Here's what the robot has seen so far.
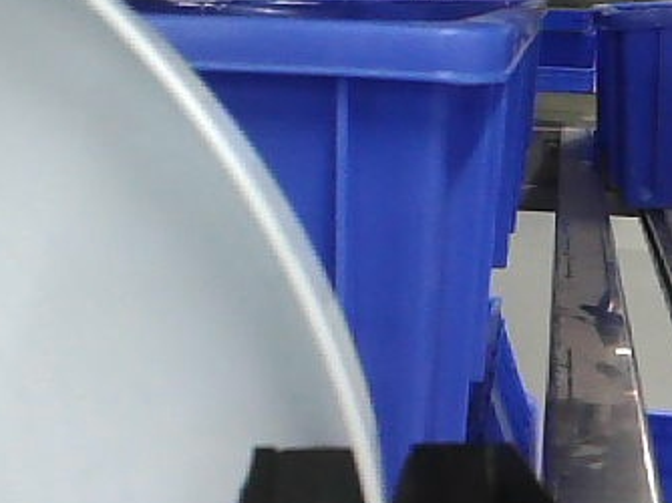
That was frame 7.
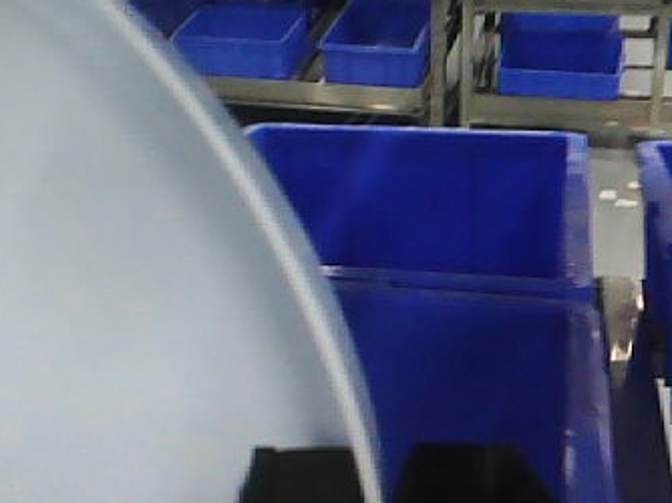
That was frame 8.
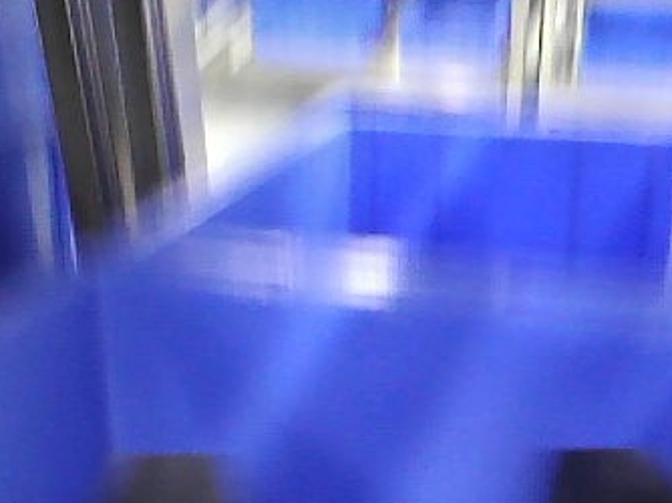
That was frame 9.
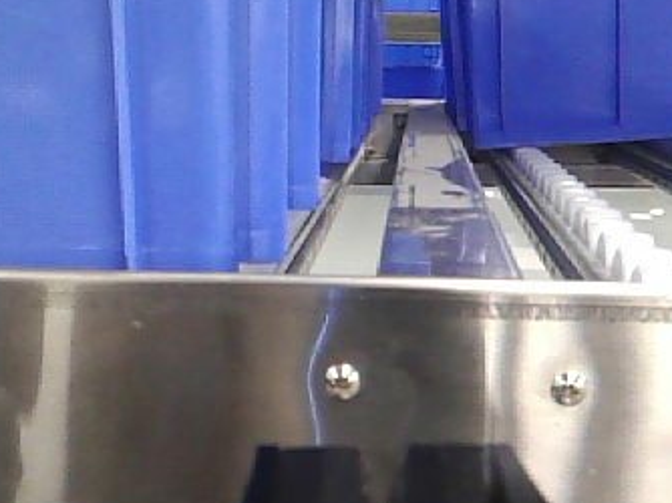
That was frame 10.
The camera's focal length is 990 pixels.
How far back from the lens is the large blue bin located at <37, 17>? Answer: 26.3 centimeters
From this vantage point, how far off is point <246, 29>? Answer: 27.9 centimeters
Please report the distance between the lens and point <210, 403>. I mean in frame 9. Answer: 54.6 centimeters
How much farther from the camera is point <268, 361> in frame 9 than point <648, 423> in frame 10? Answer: 28.2 centimeters
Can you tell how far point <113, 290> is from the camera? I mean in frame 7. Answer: 14.5 centimeters
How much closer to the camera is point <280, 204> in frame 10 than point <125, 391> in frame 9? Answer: 24.1 centimeters
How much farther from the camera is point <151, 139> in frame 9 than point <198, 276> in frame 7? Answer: 65.6 centimeters
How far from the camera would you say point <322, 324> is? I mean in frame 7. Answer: 11.2 centimeters
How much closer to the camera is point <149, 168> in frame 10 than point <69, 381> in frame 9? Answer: 25.1 centimeters
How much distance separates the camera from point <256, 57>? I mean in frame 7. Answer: 27.5 centimeters
